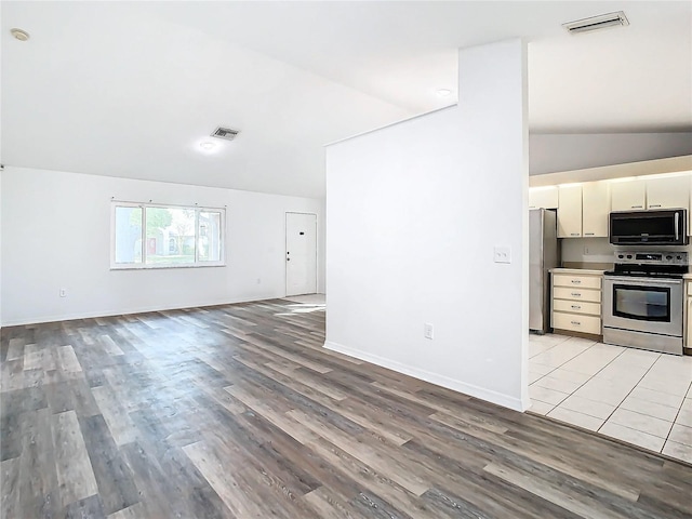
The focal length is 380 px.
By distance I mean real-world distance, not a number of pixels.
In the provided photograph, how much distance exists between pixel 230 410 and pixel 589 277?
4447mm

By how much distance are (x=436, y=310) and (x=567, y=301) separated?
8.79 feet

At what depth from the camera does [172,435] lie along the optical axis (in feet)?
7.78

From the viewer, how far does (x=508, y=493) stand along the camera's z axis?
5.89 feet

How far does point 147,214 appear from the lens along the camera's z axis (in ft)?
22.1

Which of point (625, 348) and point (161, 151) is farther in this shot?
point (161, 151)

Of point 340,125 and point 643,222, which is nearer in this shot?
point 643,222

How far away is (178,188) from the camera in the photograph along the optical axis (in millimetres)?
7062

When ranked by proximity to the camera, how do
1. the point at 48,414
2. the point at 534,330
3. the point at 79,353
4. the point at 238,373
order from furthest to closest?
the point at 534,330 → the point at 79,353 → the point at 238,373 → the point at 48,414

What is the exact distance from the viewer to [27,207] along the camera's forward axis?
5598 mm

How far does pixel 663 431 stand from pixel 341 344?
9.08 ft

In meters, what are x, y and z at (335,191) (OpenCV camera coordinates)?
(-0.12, -0.76, 4.30)

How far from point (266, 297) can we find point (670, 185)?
22.9 ft

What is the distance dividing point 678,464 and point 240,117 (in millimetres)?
5400

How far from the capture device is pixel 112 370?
3604 millimetres

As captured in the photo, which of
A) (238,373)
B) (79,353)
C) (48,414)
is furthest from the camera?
(79,353)

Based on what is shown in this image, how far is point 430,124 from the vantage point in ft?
10.8

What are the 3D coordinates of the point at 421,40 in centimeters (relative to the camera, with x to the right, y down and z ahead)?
(58, -169, 295)

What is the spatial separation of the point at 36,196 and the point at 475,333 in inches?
252

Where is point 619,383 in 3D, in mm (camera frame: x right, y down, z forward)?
(2313, 1049, 3234)

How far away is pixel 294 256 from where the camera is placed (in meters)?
8.95

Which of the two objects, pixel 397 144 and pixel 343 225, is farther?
pixel 343 225

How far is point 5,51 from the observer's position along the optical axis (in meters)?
3.42
